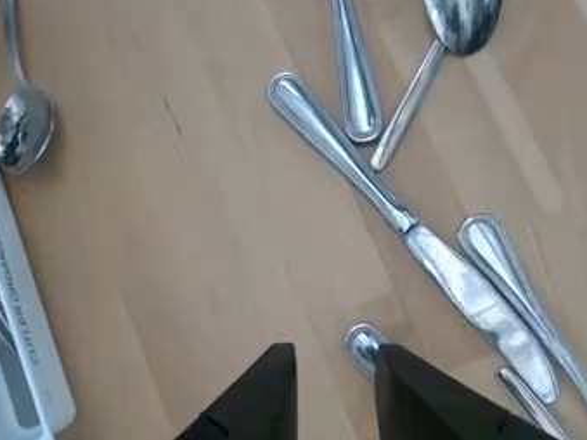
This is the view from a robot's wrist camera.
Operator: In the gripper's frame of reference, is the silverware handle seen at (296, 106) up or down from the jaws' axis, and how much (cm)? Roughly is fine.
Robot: In the gripper frame, the vertical correction needed to align with the silverware handle seen at (296, 106) is 4 centimetres up.
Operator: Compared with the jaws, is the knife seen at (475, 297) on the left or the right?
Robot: The knife seen at (475, 297) is positioned to the gripper's right.
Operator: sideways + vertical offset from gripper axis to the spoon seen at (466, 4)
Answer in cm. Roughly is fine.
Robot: Aligning the claw with the spoon seen at (466, 4) in the tool frame takes 9 centimetres right and 9 centimetres up.
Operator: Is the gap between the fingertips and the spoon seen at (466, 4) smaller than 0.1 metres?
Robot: no
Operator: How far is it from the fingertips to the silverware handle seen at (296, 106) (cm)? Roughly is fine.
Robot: The silverware handle seen at (296, 106) is located 23 centimetres from the end effector's fingertips.
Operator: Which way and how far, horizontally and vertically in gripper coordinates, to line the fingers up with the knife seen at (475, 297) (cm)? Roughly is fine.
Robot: The sideways and vertical offset from the gripper's axis to the knife seen at (475, 297) is 9 centimetres right and 5 centimetres down.
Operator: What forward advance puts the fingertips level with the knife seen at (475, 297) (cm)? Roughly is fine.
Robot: The along-axis distance from the fingertips to the knife seen at (475, 297) works out to 16 centimetres.
